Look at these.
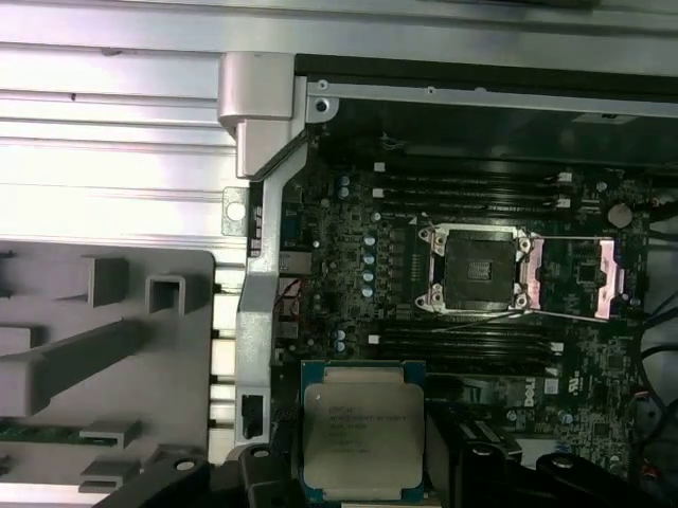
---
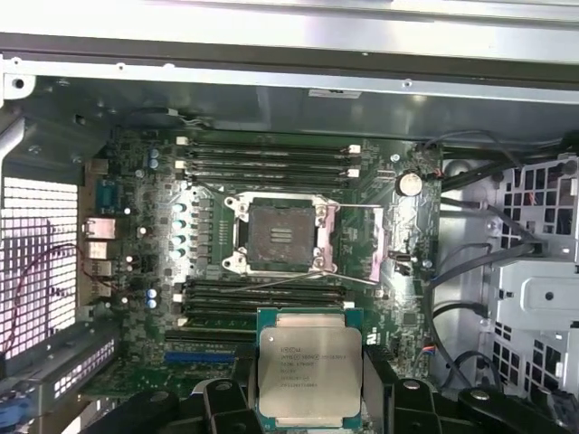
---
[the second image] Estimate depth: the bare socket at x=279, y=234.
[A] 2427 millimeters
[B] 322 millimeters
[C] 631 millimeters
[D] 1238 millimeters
B
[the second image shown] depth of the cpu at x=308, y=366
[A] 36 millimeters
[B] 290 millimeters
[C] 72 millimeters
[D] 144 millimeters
D
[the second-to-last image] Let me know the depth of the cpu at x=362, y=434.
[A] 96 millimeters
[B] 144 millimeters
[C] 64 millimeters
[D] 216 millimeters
B
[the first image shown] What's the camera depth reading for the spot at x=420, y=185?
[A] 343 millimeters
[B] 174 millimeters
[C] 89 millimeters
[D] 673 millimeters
A
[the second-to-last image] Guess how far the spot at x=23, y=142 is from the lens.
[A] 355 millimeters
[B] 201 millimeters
A
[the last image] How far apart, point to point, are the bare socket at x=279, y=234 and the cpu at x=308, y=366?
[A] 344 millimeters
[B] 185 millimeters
B
